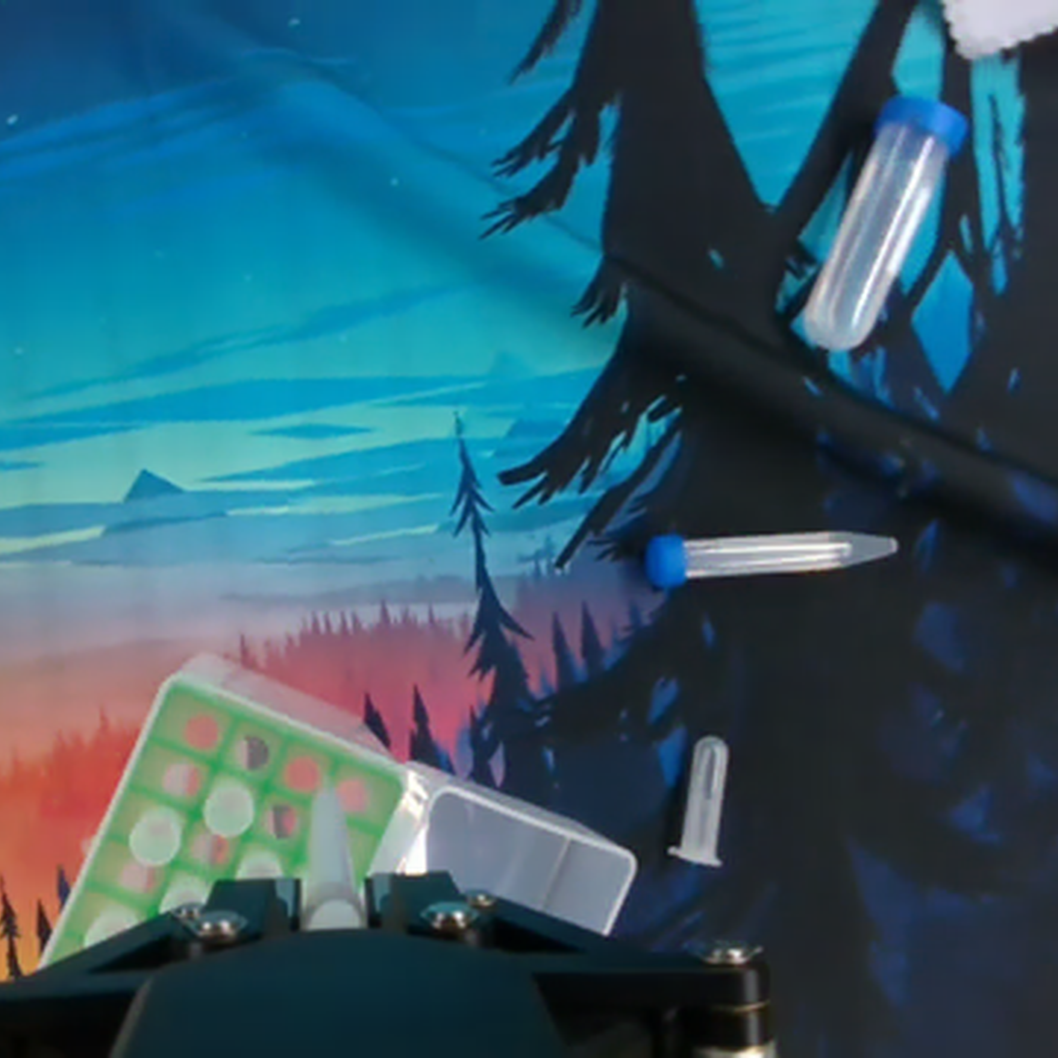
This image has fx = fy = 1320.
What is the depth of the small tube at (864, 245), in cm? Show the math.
Physical span ≈ 10.8 cm
Endpoints: (817, 345), (935, 101)
Span in pixels = √((935 − 817)² + (345 − 101)²) = 271 px
Depth = focal length × physical span ÷ span in pixels = 1320 × 10.8 ÷ 271 = 52.6 cm
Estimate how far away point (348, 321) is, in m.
0.56
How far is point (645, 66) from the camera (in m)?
0.57
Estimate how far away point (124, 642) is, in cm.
56.0
